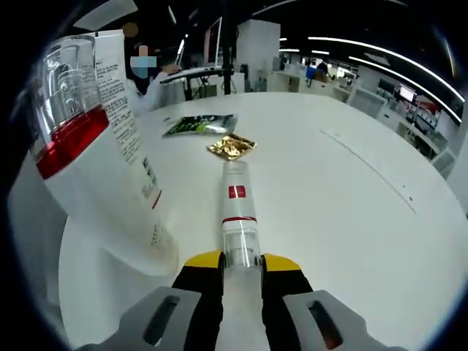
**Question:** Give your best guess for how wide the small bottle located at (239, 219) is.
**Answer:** Around 27 millimetres

